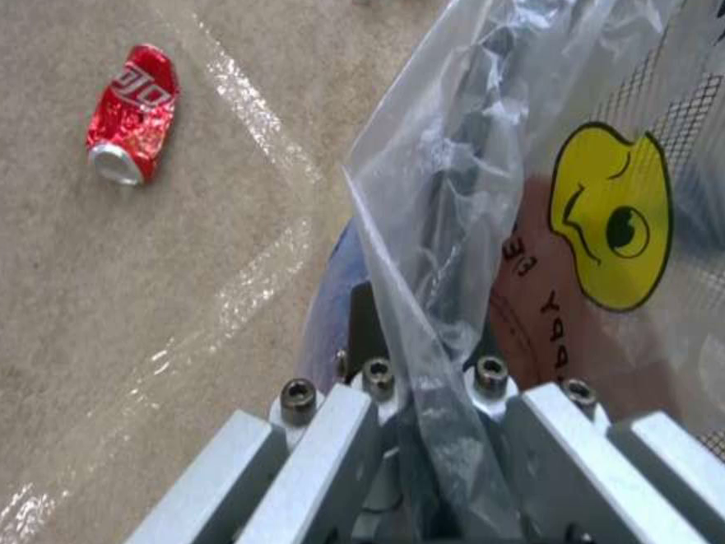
Prompt: What's the straight distance from the spot at pixel (483, 163) over to the crushed red can at (133, 112)? Spell it out.
Response: forty-nine centimetres

Prompt: What's the straight distance from the spot at pixel (225, 58) over to the spot at pixel (477, 360)? Spell it out.
Response: fifty-five centimetres

Prompt: What's the straight distance from the spot at pixel (708, 474) over to the spot at pixel (238, 216)? Spell it out.
Response: forty-seven centimetres

Prompt: What's the straight distance from the spot at pixel (296, 268) over to the spot at pixel (574, 179)? Spell it out.
Response: thirty-four centimetres

